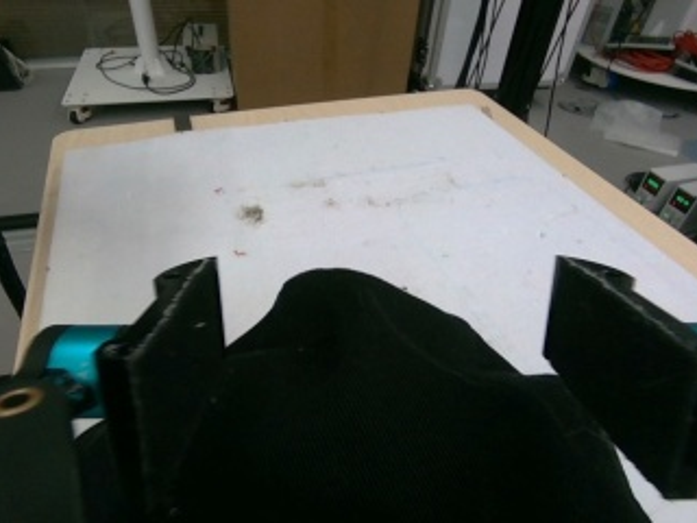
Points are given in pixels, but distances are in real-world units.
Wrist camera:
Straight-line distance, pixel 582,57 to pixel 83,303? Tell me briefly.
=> Roughly 297.3 centimeters in a straight line.
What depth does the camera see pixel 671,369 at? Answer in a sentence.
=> Its depth is about 6.9 centimeters.
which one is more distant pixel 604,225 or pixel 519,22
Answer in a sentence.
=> The farther one is pixel 519,22.
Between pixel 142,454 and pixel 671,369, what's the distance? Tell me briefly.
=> Roughly 7.5 centimeters.
